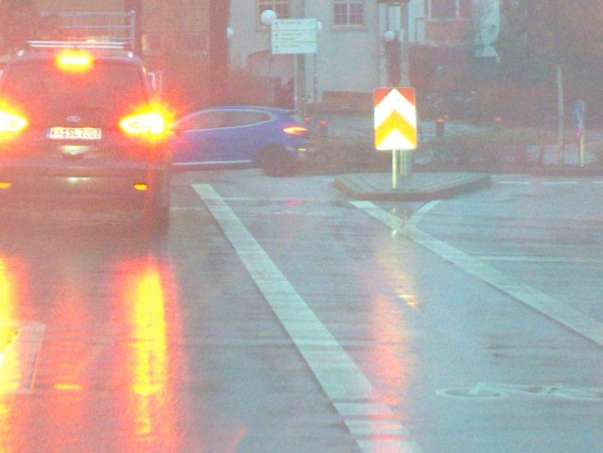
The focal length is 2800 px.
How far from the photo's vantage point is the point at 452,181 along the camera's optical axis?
3484cm

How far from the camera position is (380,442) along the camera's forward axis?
34.8m

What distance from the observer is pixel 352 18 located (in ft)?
114

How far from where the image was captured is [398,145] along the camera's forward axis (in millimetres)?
34571

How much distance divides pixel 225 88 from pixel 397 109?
2.17 meters

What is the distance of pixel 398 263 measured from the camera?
1373 inches

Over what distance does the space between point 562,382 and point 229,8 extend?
6121mm

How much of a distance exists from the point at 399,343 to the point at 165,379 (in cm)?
292

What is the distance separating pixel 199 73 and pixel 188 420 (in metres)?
4.27

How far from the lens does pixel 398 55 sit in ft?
114

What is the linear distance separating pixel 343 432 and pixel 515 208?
3.48 m

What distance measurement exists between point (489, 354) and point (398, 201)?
218 cm

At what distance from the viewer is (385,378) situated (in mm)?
34805

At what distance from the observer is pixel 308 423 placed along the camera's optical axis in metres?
34.8

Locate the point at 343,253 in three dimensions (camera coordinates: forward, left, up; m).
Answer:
(34.86, -0.51, -0.33)

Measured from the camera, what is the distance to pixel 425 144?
1371 inches

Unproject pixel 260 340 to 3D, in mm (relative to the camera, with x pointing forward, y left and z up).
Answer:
(34845, 509, -1401)

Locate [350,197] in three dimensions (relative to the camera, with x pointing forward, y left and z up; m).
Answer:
(34.85, -0.61, 0.36)
